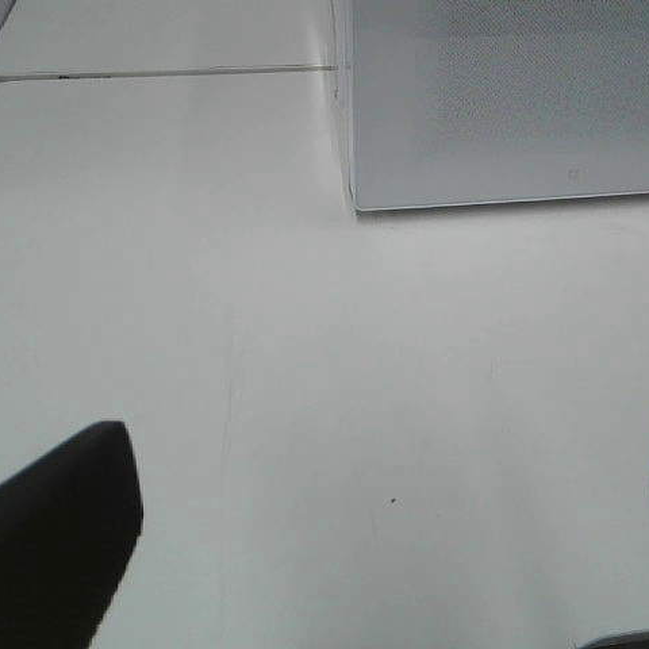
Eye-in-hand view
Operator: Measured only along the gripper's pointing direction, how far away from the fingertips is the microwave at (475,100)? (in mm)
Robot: 382 millimeters
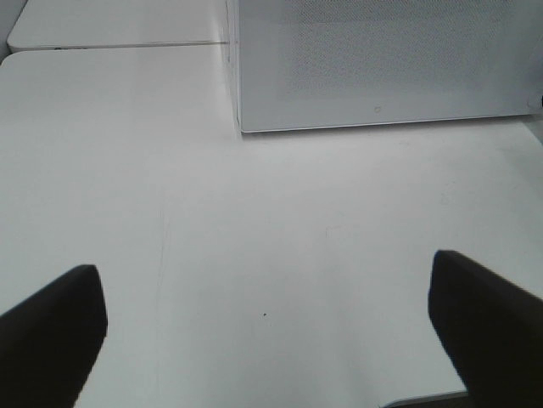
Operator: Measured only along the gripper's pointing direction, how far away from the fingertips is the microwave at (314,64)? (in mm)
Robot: 383 millimeters
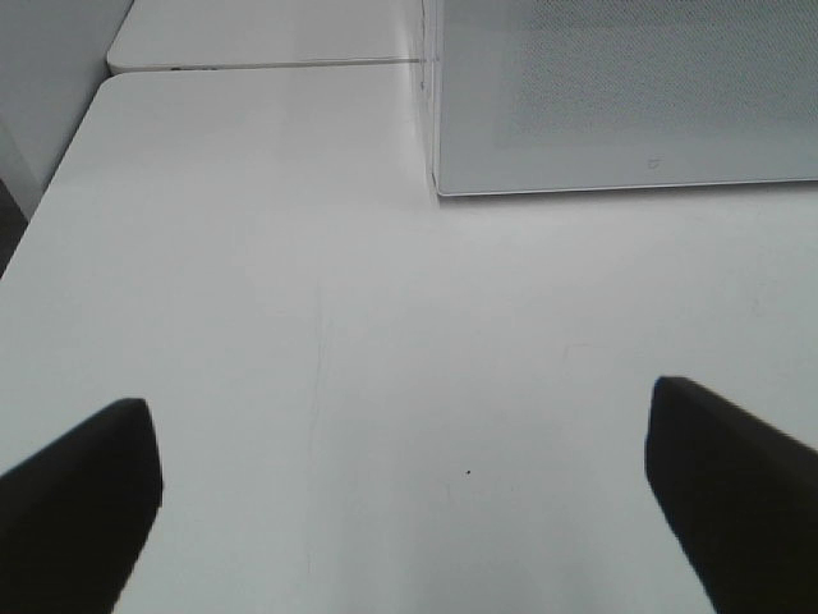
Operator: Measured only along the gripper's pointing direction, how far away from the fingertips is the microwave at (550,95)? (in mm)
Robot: 370 millimeters
